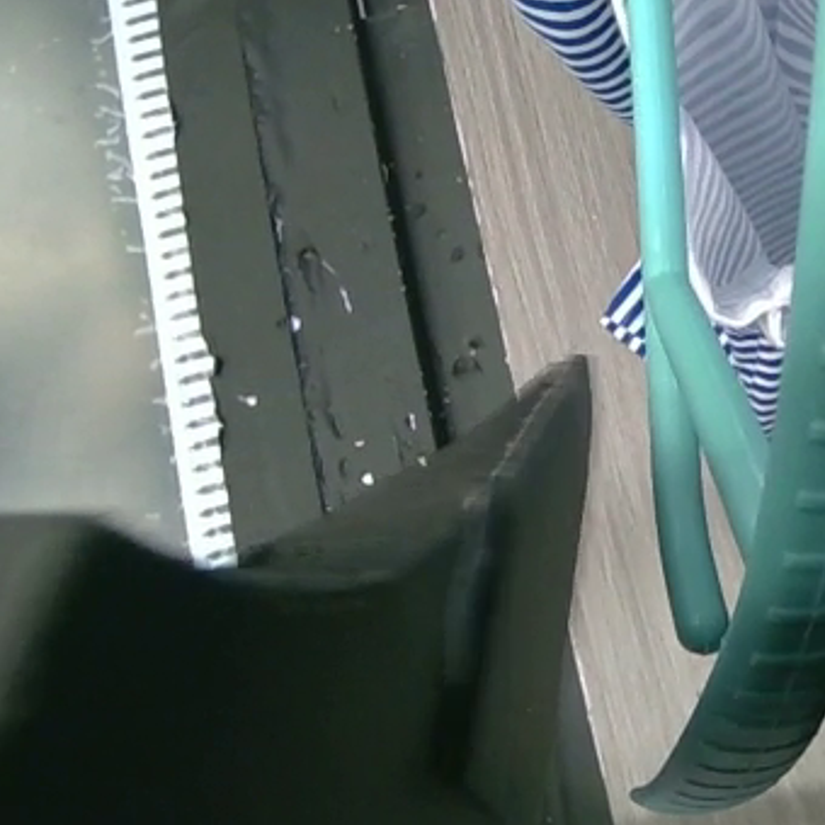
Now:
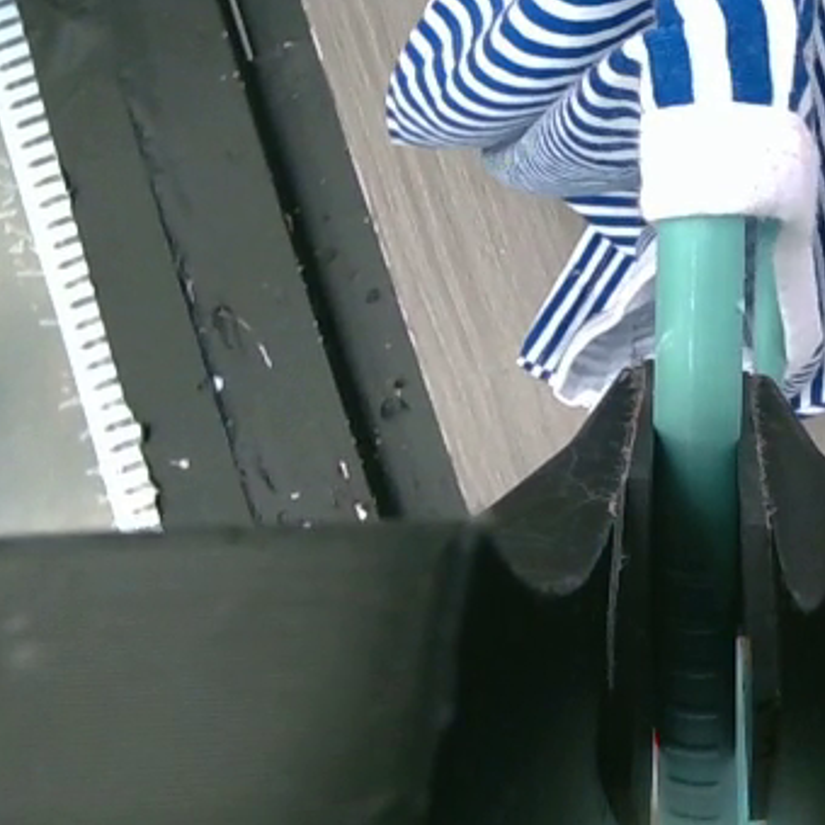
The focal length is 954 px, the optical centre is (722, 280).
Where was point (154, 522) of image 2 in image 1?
[213, 459]
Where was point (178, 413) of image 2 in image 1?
[252, 349]
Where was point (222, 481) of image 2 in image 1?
[288, 422]
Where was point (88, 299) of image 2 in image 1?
[178, 230]
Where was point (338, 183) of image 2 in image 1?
[437, 139]
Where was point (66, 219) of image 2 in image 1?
[167, 151]
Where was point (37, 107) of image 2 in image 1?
[155, 43]
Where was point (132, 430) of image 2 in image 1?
[204, 363]
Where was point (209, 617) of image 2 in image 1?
on the gripper
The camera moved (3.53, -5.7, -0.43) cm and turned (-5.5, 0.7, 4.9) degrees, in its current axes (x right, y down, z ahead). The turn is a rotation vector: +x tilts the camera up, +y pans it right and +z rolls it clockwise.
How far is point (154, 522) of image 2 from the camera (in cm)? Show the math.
Match in image 1: (213, 459)
Lens distortion: small
With the camera's turn undone = (213, 459) rotated by (5.5, -0.7, -4.9) degrees = (219, 409)
Disparity in y = 409 - 522 = -113 px
Pixels from centre = 409 - 280 = 129 px
Depth = (focal length * move down - pixels from centre * move ahead) / disparity = (954 * (-5.7) - 129 * (-0.43)) / (-113) = (-5437.8 - (-55.47)) / (-113) = -5382.33 / (-113) = 47.6 cm
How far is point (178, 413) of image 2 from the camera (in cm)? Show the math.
Match in image 1: (252, 349)
Lens distortion: small
With the camera's turn undone = (252, 349) rotated by (5.5, -0.7, -4.9) degrees = (243, 298)
Disparity in y = 298 - 413 = -115 px
Pixels from centre = 298 - 280 = 18 px
Depth = (focal length * move down - pixels from centre * move ahead) / disparity = (954 * (-5.7) - 18 * (-0.43)) / (-115) = (-5437.8 - (-7.74)) / (-115) = -5430.06 / (-115) = 47.2 cm
